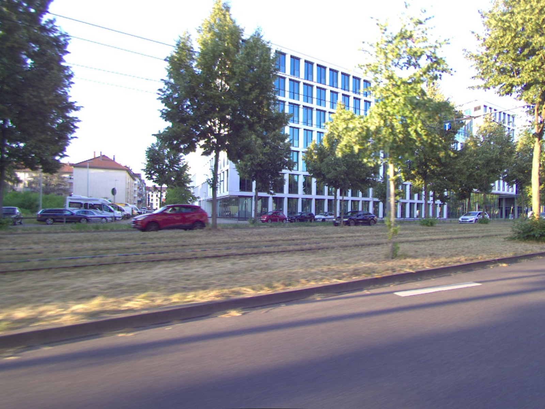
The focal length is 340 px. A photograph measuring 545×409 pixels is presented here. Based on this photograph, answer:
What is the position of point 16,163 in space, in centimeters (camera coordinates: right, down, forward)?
(-1829, -284, 2377)

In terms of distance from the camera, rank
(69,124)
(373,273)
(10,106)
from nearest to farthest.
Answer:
(373,273), (10,106), (69,124)

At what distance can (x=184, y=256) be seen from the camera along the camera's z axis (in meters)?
9.06

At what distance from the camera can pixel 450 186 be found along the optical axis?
48.5m

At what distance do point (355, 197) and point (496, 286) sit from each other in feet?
175

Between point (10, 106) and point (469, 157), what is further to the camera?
point (469, 157)

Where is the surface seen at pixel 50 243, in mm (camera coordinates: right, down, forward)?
(-7667, 1300, 11483)

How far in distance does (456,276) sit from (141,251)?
8.17 meters

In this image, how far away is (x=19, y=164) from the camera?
78.7 ft

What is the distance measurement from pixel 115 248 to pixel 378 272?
25.5 feet

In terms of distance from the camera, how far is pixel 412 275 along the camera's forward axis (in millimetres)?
7128

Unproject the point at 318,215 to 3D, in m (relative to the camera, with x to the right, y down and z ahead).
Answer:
(5.60, 1.26, 40.44)

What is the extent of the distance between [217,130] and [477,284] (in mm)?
14548

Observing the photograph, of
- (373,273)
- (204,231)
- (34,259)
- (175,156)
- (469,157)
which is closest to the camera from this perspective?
(373,273)

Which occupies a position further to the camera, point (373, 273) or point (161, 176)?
point (161, 176)

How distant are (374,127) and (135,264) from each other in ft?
21.5

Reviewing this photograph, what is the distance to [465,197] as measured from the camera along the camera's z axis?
54953 millimetres

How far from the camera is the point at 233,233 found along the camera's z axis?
16521 millimetres

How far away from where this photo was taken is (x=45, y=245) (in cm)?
1075

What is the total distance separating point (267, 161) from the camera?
109 feet

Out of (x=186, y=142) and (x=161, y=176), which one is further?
(x=161, y=176)

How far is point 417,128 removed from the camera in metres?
8.33

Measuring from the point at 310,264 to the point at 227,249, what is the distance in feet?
11.7
